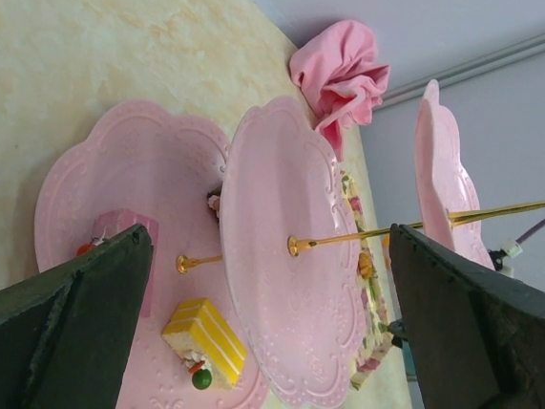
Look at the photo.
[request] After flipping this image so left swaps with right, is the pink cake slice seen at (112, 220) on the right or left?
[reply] right
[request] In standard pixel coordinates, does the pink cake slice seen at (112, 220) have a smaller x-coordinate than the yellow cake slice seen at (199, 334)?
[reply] yes
